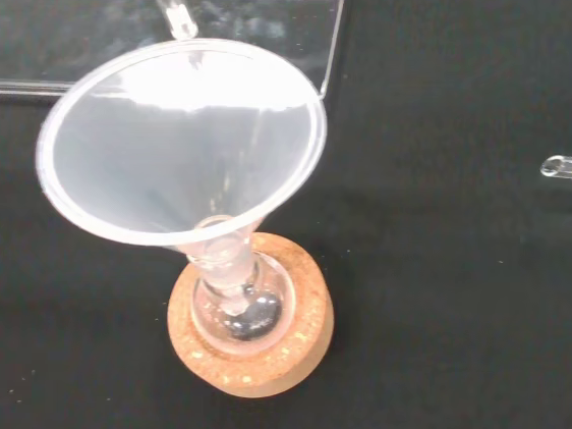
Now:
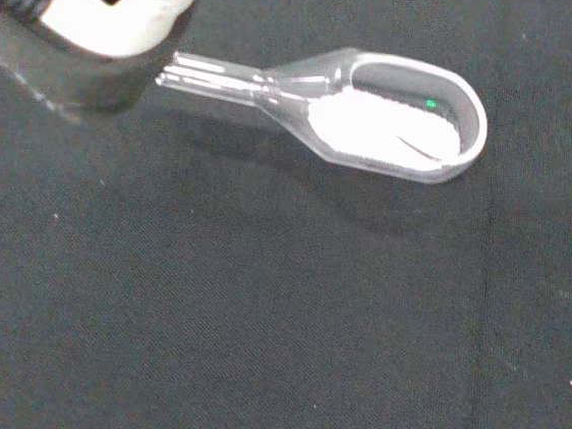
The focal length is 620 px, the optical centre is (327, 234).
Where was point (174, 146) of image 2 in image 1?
[557, 213]
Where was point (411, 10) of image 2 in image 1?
out of view
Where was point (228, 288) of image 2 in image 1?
out of view
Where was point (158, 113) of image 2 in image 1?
[540, 194]
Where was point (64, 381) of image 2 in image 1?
[541, 358]
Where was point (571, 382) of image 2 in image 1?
out of view
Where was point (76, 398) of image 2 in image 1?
[552, 367]
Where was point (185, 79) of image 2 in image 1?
[558, 171]
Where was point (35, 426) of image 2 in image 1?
[534, 384]
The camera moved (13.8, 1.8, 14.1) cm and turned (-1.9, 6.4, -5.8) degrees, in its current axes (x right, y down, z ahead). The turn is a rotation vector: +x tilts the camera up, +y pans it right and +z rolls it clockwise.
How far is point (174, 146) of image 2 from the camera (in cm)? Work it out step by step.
In image 1: (557, 213)
Lens distortion: small
Without the rotation = (557, 213) rotated by (1.9, -6.4, 5.8) degrees = (483, 213)
Parallax in x = 483 − 174 = 309 px
Pixels from centre = 483 − 327 = 156 px
Depth = (focal length × move right − pixels from centre × move ahead) ÷ parallax = (620 × 13.8 − 156 × 14.1) ÷ 309 = (8556 − 2199.6) ÷ 309 = 6356.4 ÷ 309 = 20.6 cm
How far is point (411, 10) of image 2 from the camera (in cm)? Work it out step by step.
In image 1: out of view, so can't triangulate
Depth by eye ≈ 23.4 cm
